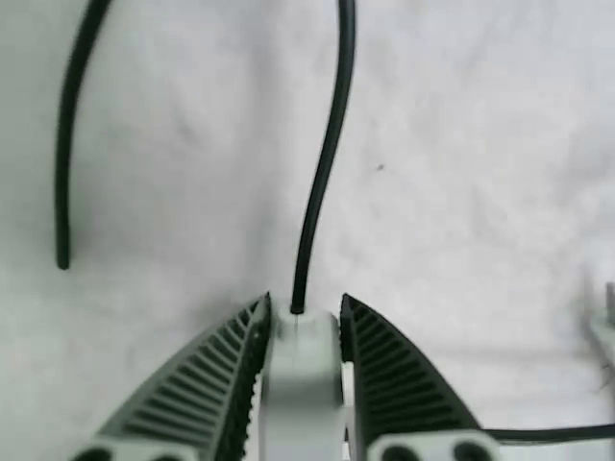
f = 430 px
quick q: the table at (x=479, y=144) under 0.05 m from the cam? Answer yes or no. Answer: No
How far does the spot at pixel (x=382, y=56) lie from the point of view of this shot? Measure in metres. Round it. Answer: Approximately 0.12 m
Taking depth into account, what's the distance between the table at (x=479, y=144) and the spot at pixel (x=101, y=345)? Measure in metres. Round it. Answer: Approximately 0.14 m
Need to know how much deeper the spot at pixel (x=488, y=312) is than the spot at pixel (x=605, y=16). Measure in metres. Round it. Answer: Approximately 0.04 m
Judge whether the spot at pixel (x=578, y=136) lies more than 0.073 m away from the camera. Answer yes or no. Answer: Yes
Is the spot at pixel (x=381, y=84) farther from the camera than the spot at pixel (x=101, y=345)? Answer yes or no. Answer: No
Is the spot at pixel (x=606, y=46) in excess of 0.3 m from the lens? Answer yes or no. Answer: No
